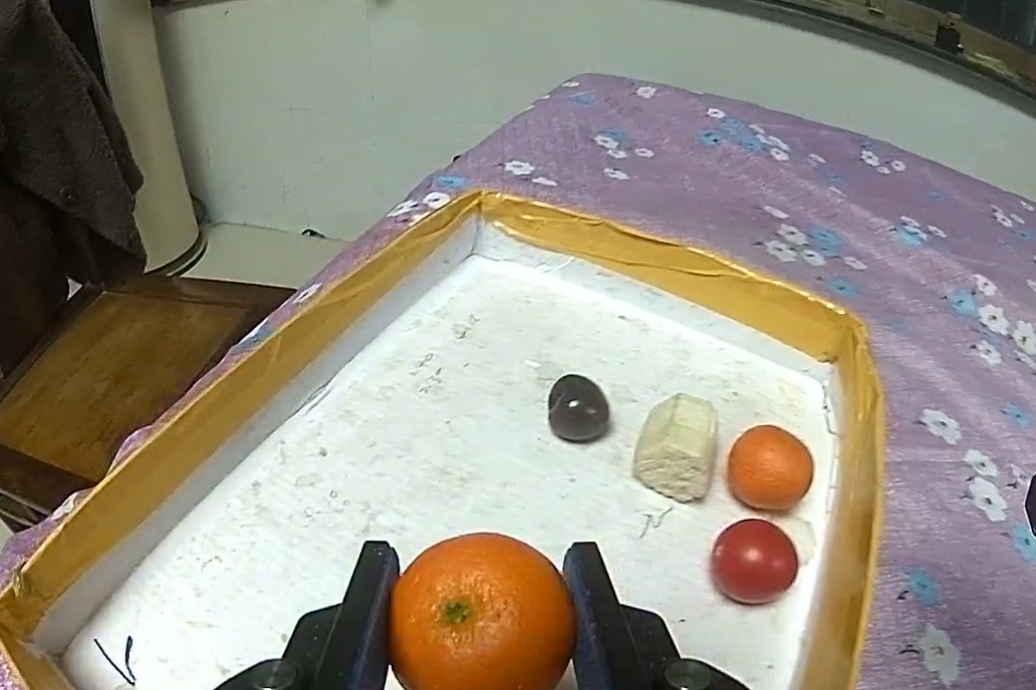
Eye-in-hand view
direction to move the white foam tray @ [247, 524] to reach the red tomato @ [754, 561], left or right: right
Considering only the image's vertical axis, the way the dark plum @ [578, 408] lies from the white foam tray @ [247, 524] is up.
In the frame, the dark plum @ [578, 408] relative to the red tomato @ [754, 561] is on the left.
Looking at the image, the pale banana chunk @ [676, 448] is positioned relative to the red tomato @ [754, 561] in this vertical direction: up.
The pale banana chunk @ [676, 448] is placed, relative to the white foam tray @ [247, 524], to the right in this shot.
